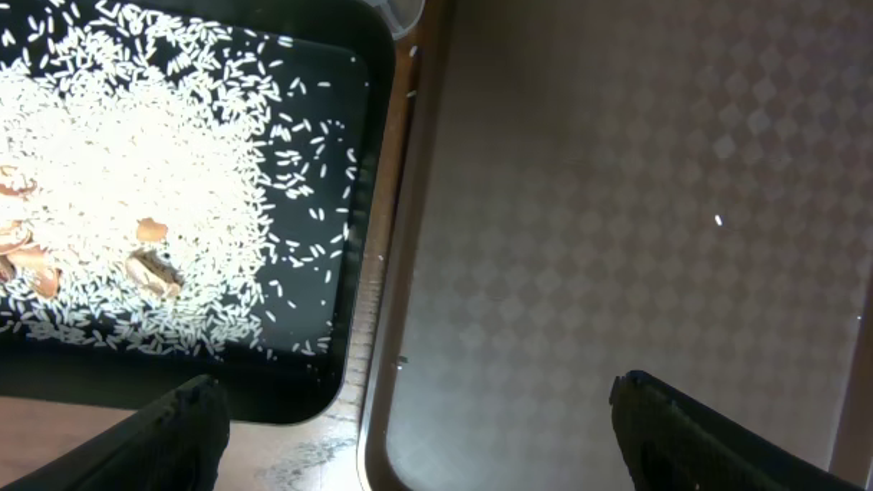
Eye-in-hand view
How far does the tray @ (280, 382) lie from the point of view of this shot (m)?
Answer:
The camera is 0.236 m from the tray @ (280, 382).
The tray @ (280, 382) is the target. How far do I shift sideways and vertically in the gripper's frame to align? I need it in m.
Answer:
The sideways and vertical offset from the gripper's axis to the tray @ (280, 382) is 0.069 m left and 0.100 m down.
